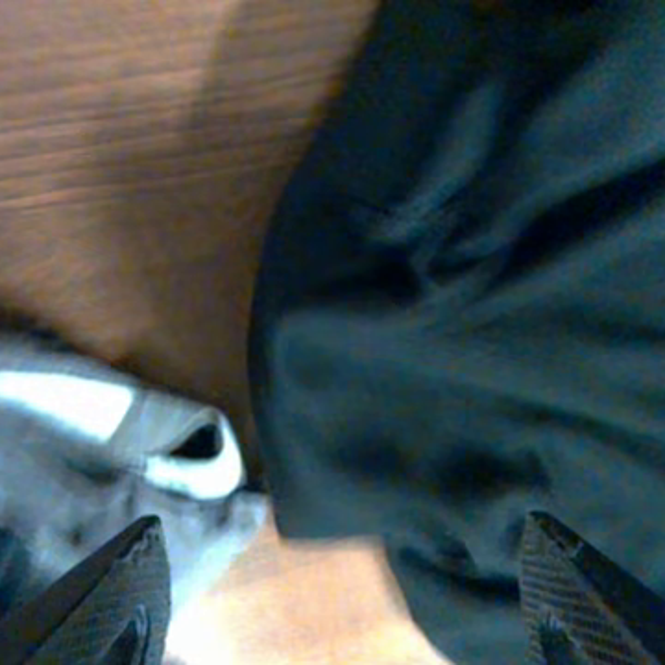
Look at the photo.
Which way must you shift to be aligned with the black fabric at pixel (595, 311): left or right?
Answer: right
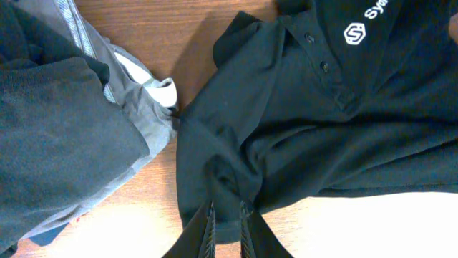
Which way must you shift to be aligned with the black fabric at pixel (320, 117): left or right?
Answer: right
